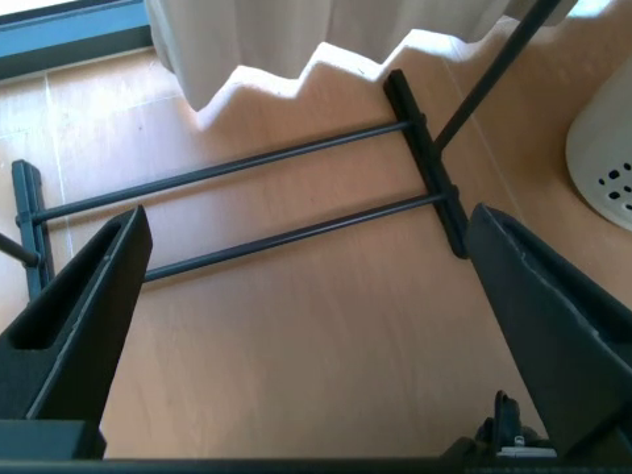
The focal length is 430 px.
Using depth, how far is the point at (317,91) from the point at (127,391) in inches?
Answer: about 27.5 in
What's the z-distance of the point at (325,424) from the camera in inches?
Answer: about 28.8 in
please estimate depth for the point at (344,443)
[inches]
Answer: about 28.6 in
